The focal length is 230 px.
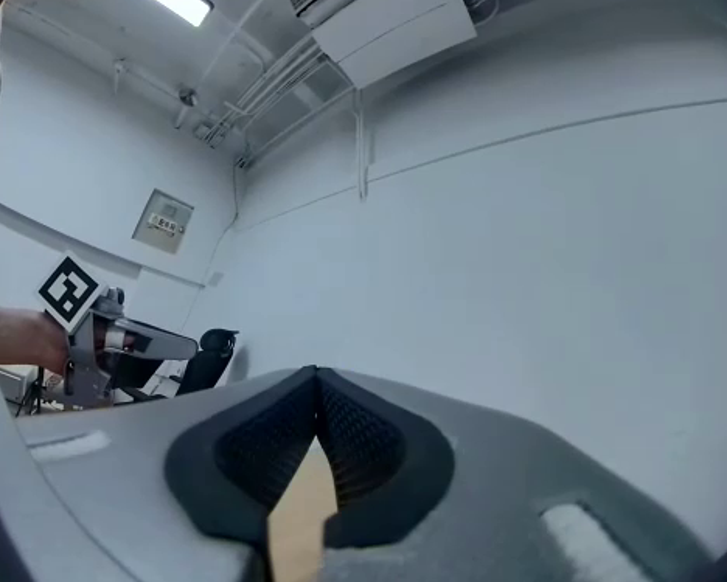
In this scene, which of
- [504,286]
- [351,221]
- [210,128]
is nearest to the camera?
[504,286]

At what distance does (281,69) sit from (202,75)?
0.666 m

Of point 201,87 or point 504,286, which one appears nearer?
point 504,286

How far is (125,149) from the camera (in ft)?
3.853

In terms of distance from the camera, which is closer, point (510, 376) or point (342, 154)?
point (510, 376)

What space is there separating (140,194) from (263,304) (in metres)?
1.588

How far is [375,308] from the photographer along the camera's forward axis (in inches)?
40.00

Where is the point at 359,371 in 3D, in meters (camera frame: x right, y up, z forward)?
(-0.010, -0.335, 0.971)

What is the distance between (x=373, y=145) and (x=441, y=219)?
2.430ft

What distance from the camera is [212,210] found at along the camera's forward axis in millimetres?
1969

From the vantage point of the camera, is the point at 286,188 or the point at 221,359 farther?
the point at 286,188

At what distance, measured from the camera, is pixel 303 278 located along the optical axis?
1.309 metres

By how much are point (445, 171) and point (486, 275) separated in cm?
51.2

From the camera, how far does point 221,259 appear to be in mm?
2008

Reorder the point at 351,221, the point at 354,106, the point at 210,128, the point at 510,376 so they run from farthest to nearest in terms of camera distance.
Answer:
1. the point at 210,128
2. the point at 354,106
3. the point at 351,221
4. the point at 510,376

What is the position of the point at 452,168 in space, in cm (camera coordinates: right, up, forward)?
(41.7, 53.1, 95.8)

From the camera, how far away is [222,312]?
175.7cm

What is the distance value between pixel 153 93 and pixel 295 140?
5.046ft

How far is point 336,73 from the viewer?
144.1 cm

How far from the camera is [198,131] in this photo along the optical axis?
164.3cm

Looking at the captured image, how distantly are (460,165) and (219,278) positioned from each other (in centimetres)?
212.1

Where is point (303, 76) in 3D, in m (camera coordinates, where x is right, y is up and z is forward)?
(-0.381, 1.595, 1.287)

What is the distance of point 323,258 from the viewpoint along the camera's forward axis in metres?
1.264
